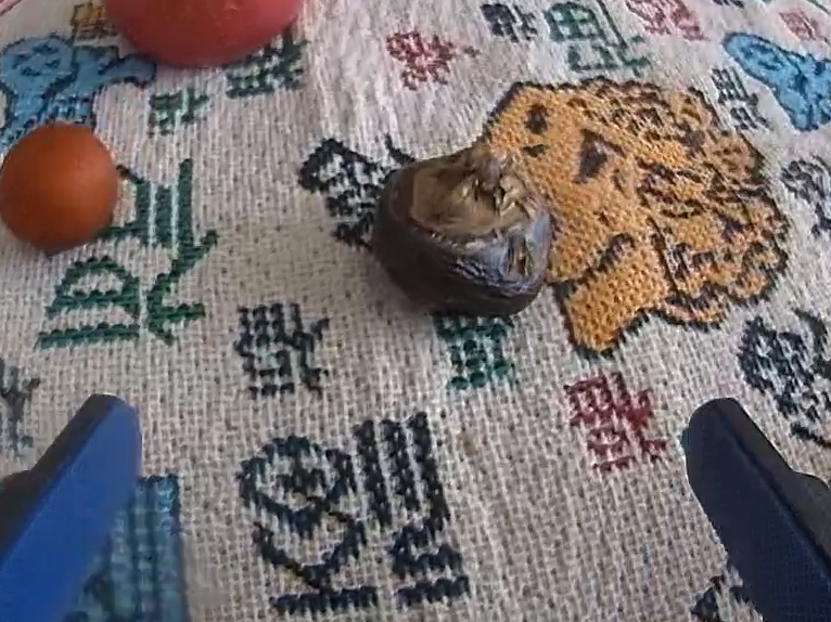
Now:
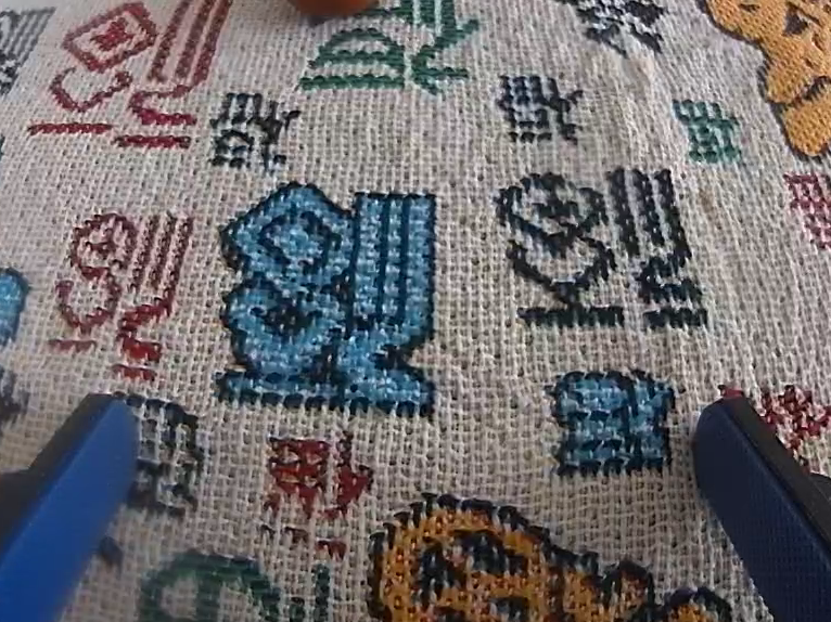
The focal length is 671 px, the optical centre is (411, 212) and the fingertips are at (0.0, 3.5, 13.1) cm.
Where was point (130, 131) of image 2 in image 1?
out of view
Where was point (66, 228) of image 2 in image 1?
out of view
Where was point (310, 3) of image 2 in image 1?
[35, 243]
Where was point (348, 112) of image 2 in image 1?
[85, 377]
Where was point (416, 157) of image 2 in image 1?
[154, 431]
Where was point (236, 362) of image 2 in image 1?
out of view
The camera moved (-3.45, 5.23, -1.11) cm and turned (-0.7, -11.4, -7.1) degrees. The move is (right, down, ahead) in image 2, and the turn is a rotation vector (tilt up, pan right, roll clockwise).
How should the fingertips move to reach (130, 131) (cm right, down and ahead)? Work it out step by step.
Same point in image 1: out of view, so can't triangulate
Estimated depth ≈ 15.8 cm
Right of the camera ≈ -7.1 cm
Down from the camera ≈ -2.0 cm
Offset = (right, down, depth) - fingertips = (-7.1, -2.0, 15.8) - (0.0, 3.5, 13.1) = (-7.1, -5.5, 2.7) cm
Would the fingertips close on that exact spot? no
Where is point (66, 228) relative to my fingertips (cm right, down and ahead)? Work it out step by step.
Same point in image 1: out of view, so can't triangulate
Estimated depth ≈ 14.0 cm
Right of the camera ≈ -7.9 cm
Down from the camera ≈ 0.4 cm
Offset = (right, down, depth) - fingertips = (-7.9, 0.4, 14.0) - (0.0, 3.5, 13.1) = (-7.9, -3.1, 0.9) cm
Would the fingertips close on that exact spot? no
